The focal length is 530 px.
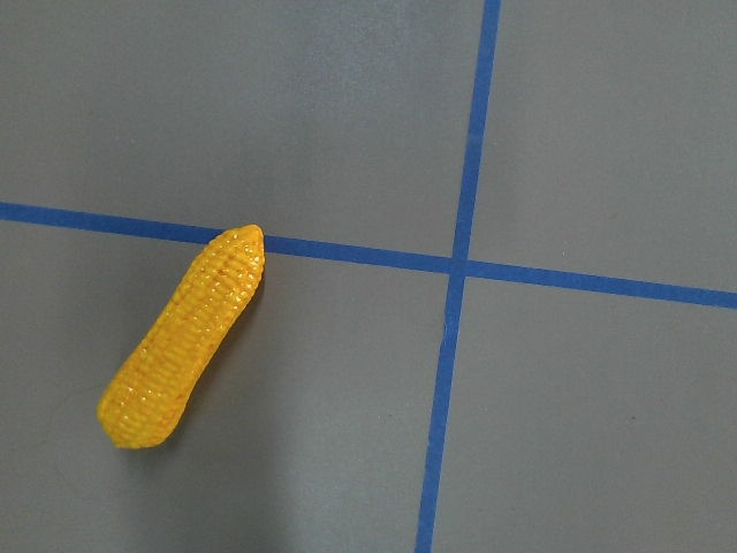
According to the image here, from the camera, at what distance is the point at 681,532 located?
0.338 m

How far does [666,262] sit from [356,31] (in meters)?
0.237

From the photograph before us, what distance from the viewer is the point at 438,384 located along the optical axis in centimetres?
32.5

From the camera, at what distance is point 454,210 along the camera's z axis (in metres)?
0.322

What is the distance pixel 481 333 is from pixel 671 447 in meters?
0.144

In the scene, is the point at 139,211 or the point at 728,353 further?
the point at 728,353

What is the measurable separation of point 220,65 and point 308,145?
6.9 centimetres

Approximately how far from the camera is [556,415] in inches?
13.01

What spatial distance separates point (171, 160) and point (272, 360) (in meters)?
0.131

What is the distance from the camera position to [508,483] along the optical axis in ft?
1.081

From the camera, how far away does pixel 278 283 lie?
316mm

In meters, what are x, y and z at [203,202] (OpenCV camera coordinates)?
(-0.097, -0.043, 0.312)

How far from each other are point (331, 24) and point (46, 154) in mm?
181

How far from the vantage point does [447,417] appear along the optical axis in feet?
1.069

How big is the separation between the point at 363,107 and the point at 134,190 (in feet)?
0.468

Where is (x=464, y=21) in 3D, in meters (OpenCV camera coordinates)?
(0.058, -0.152, 0.319)

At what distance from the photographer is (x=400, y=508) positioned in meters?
0.325

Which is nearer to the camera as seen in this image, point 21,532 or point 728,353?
point 21,532

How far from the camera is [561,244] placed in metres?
0.327

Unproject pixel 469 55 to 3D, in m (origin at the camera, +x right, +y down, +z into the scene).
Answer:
(0.060, -0.132, 0.320)

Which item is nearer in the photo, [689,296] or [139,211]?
[139,211]
